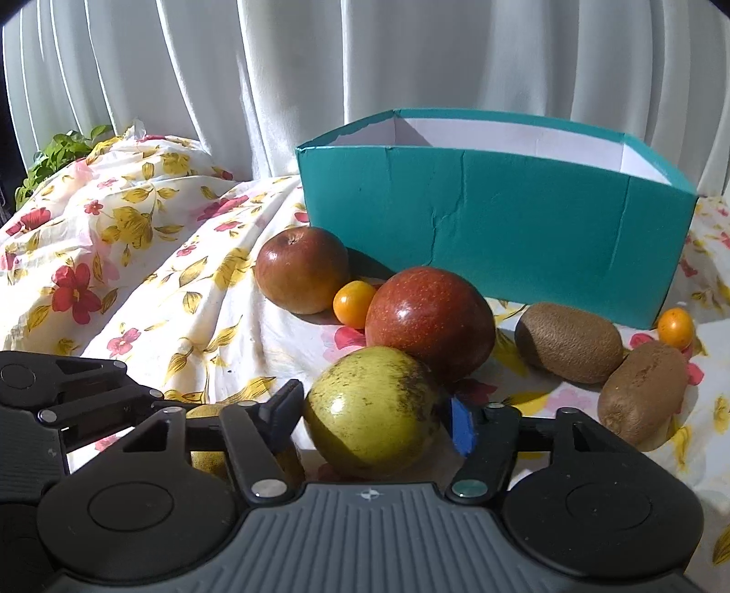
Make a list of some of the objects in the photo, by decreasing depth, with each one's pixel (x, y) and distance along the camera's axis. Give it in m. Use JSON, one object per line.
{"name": "reddish-brown round fruit", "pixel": [301, 270], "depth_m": 0.214}
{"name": "small orange fruit", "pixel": [351, 303], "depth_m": 0.213}
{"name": "teal box", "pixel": [528, 209], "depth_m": 0.180}
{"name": "brown kiwi", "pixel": [574, 345], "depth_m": 0.154}
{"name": "reddish-brown round fruit", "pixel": [435, 316], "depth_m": 0.150}
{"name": "brown kiwi", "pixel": [644, 392], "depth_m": 0.121}

